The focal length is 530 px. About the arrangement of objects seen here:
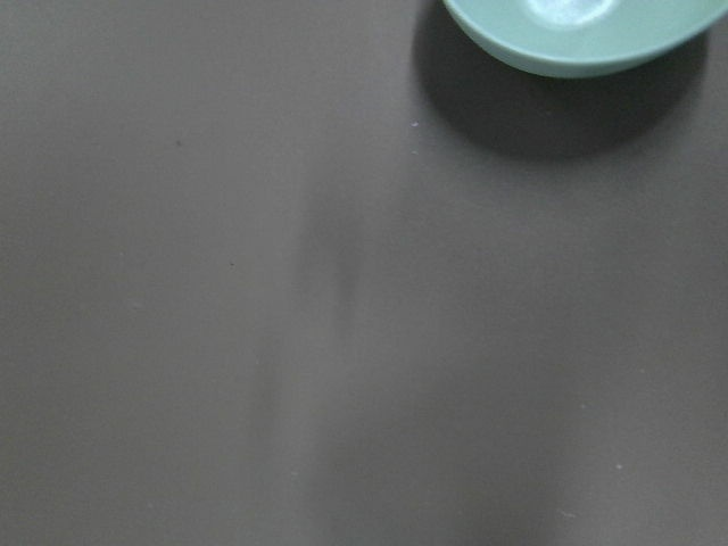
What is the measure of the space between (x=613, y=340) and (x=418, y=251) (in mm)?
100

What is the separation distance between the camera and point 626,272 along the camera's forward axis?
24.3 cm

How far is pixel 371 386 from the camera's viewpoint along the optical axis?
0.27m

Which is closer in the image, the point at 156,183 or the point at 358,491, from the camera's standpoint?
the point at 358,491

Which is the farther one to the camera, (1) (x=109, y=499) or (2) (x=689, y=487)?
(1) (x=109, y=499)

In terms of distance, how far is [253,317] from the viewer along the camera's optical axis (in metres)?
0.28

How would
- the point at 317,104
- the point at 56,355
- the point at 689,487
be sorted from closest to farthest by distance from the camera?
the point at 689,487 → the point at 317,104 → the point at 56,355

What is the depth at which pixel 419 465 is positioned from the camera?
258 millimetres

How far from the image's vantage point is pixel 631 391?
240mm

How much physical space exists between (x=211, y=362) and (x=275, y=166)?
0.11 metres

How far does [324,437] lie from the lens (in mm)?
268

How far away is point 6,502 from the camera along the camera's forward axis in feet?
0.99

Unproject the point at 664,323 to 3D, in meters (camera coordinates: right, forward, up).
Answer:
(0.136, 0.239, -0.024)

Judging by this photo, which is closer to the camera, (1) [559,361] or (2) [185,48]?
(1) [559,361]

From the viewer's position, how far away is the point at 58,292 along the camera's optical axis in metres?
0.30

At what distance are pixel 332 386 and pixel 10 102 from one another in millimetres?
261

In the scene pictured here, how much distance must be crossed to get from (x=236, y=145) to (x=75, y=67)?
116mm

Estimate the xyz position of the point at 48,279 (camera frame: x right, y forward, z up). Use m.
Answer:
(-0.185, 0.306, -0.005)

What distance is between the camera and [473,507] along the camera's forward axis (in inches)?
9.92

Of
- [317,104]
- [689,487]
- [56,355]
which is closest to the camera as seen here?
[689,487]

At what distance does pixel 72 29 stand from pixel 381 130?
201 millimetres

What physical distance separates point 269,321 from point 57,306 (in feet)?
0.43

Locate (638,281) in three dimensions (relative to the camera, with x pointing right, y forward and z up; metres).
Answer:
(0.126, 0.242, -0.005)
